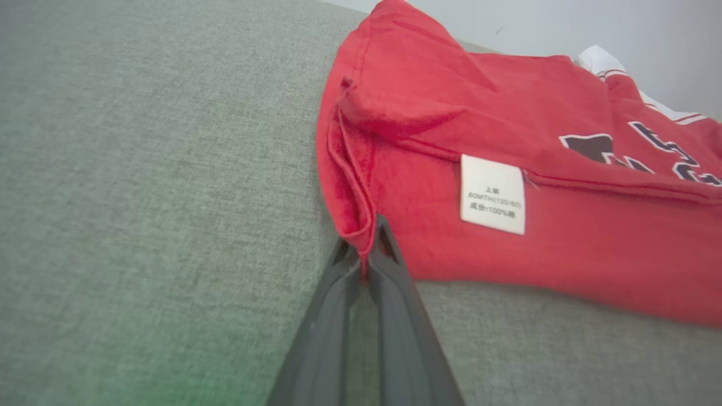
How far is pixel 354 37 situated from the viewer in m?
0.19

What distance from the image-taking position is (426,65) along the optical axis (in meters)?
0.18

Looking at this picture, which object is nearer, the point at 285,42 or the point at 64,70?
the point at 64,70

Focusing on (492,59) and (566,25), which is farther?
(566,25)

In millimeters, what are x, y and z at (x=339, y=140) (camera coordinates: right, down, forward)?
(-9, -33, 118)

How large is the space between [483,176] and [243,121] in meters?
0.11

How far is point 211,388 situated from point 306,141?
9.7cm

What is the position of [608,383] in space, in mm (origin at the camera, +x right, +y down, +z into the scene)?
(91, 62, 95)

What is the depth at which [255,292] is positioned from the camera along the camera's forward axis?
8.5cm

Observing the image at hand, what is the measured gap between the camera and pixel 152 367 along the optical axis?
7.0cm

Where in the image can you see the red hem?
(361, 225)

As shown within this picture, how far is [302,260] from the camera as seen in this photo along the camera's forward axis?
9.4cm

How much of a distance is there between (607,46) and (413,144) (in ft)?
1.93

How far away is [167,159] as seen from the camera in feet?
0.34

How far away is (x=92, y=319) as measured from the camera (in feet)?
0.24

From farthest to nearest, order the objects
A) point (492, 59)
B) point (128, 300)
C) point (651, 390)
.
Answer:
point (492, 59) > point (651, 390) > point (128, 300)

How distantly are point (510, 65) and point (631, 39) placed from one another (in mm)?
458

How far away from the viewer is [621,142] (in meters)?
0.17
